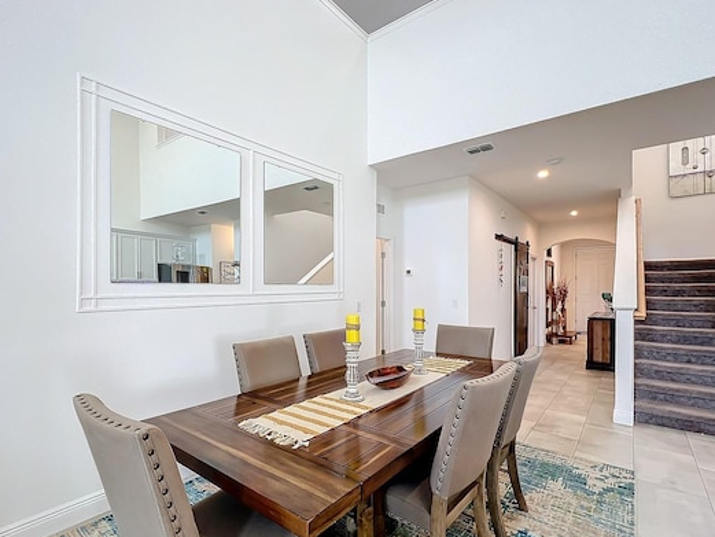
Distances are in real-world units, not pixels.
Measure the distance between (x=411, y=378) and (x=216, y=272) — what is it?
165 centimetres

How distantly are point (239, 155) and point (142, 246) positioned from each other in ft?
3.66

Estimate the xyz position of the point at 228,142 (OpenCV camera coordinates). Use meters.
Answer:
(-1.04, -1.00, 2.93)

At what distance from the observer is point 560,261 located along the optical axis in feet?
34.5

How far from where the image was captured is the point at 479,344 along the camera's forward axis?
3.12 metres

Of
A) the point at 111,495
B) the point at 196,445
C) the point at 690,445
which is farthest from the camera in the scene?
the point at 690,445

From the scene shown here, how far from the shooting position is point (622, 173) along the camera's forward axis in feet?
16.1

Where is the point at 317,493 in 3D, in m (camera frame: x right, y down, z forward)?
(-0.12, 0.68, 1.06)

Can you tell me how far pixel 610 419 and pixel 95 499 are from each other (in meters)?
4.56

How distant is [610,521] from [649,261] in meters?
5.96

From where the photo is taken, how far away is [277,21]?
3.41 metres

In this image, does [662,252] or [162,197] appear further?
[662,252]

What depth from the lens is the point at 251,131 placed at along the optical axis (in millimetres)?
3103

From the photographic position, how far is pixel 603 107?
3127mm

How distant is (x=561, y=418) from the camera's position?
385cm

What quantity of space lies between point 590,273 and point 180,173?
10647 millimetres

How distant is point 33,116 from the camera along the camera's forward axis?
6.28 ft

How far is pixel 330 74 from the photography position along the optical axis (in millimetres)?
3960

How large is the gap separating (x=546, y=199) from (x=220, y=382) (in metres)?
6.08

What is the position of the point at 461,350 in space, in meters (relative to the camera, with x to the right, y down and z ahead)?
(0.89, 0.72, 3.20)

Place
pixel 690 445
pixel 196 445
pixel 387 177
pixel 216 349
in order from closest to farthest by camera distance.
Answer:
pixel 196 445, pixel 216 349, pixel 690 445, pixel 387 177

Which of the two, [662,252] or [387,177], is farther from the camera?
[662,252]
